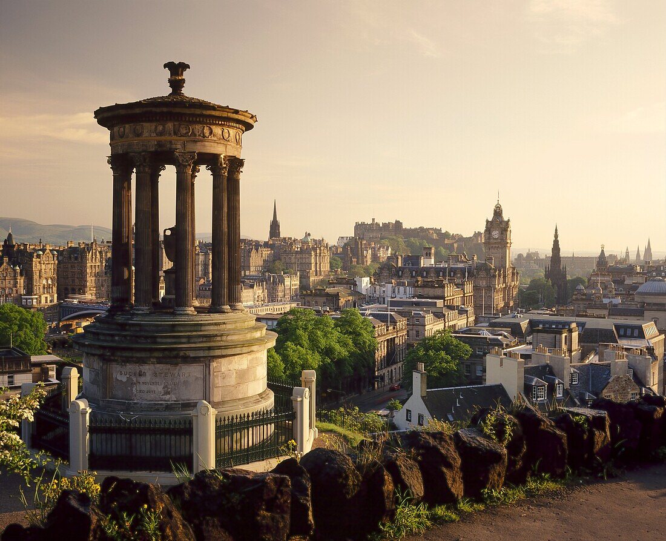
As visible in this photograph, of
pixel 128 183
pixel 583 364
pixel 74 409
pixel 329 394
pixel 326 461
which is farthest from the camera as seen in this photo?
pixel 329 394

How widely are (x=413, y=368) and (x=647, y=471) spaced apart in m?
53.6

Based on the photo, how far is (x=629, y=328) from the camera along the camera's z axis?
259 feet

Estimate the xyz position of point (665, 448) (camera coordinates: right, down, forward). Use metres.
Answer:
(6.10, 3.27, 12.86)

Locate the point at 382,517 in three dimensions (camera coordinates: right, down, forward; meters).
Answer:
(0.68, 3.38, 9.59)

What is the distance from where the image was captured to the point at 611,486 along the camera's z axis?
11.5 meters

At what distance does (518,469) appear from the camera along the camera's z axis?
1127cm

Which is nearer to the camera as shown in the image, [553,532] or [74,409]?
[553,532]

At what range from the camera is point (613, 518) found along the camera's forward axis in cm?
1025

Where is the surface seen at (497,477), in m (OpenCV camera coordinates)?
(2.55, 3.21, 10.86)

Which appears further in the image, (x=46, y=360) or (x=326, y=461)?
(x=46, y=360)

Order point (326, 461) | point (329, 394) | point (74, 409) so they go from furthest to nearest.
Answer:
point (329, 394) → point (74, 409) → point (326, 461)

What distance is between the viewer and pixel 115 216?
60.7ft

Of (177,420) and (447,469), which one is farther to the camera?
(177,420)

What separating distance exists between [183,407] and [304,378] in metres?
4.78

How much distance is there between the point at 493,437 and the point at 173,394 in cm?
827

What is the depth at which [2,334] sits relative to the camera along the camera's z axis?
7531cm

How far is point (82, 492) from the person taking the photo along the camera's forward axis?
27.5 feet

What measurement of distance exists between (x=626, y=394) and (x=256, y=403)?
123 feet

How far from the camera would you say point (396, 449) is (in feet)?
35.4

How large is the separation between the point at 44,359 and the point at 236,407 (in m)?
47.5

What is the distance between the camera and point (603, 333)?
74.5 meters

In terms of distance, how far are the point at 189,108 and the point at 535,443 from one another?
11352 mm
